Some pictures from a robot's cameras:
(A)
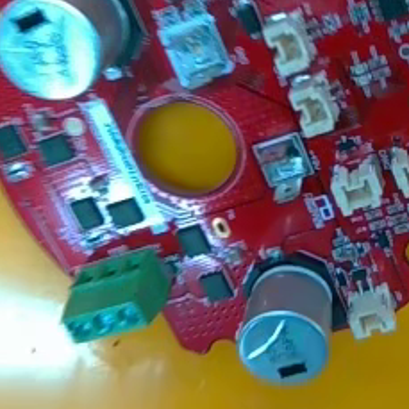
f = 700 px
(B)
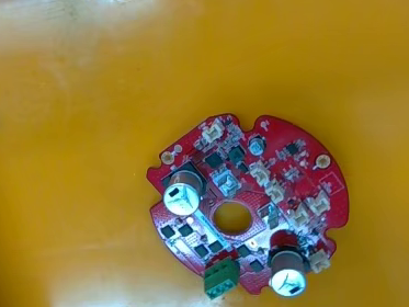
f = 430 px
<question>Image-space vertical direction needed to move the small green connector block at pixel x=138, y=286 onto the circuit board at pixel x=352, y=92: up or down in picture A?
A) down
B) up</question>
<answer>B</answer>
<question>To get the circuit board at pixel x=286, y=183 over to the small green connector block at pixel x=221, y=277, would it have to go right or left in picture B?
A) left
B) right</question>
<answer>A</answer>
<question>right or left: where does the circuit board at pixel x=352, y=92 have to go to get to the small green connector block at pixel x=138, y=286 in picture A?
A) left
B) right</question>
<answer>A</answer>
